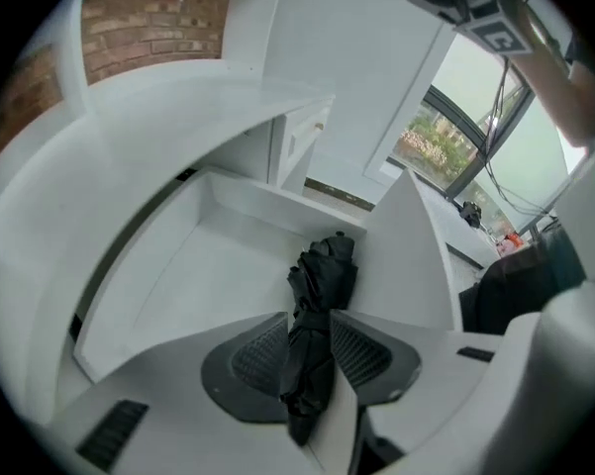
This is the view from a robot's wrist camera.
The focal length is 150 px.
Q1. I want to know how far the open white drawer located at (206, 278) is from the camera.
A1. Looks like 203 mm.

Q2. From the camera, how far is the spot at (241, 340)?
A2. I'd say 64 mm.

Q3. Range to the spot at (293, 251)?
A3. That's 251 mm.

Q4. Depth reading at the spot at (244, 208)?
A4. Around 254 mm.

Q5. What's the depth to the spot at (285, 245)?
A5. The depth is 253 mm.

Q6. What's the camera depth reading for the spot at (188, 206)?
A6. Somewhere near 200 mm.

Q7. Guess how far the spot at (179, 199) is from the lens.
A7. Maybe 177 mm.

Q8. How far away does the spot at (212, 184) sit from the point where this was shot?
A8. The spot at (212, 184) sits about 229 mm away.

